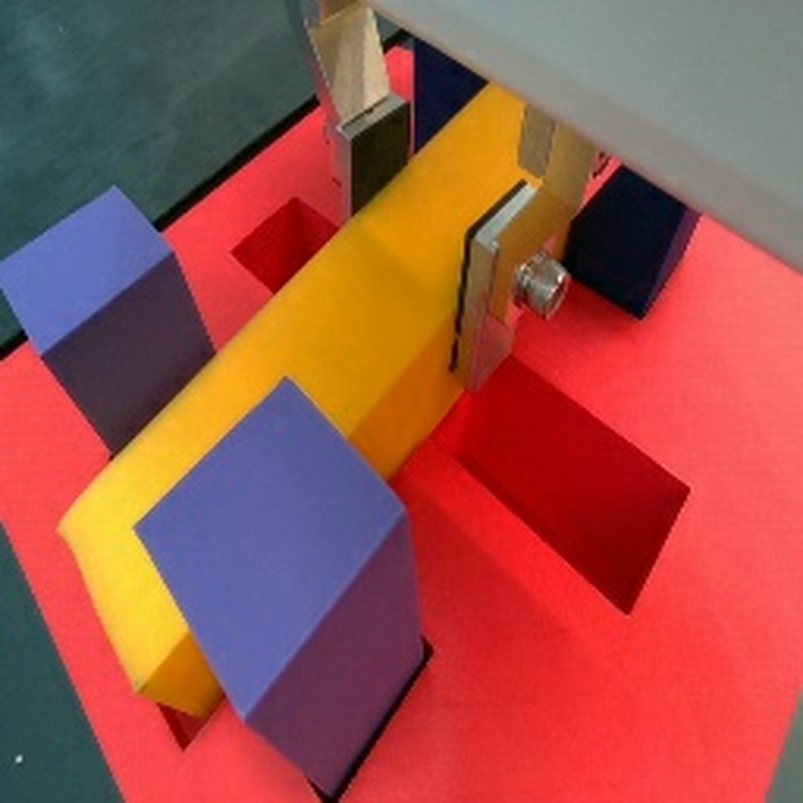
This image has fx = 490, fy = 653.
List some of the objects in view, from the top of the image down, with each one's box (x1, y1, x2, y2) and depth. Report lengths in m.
red board with holes: [0, 116, 803, 803], 0.161 m
purple block: [0, 188, 213, 452], 0.103 m
purple block: [138, 380, 423, 794], 0.072 m

